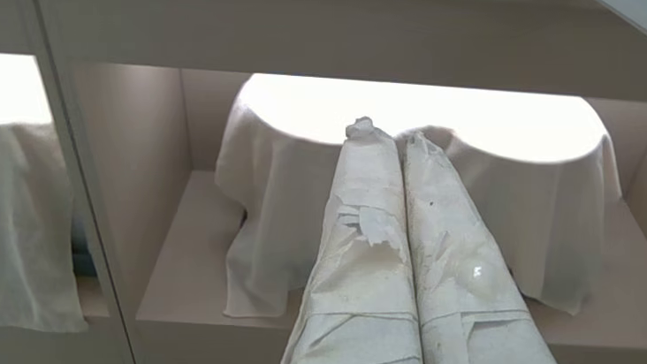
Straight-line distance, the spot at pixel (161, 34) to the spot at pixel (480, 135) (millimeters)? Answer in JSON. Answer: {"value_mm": 412}
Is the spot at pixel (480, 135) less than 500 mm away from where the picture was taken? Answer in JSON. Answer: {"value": false}
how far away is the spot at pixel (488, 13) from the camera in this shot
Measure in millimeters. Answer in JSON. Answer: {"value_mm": 503}
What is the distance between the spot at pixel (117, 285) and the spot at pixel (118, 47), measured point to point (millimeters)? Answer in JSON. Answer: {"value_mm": 349}
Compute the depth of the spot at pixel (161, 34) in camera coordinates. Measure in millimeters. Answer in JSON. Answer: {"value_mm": 538}
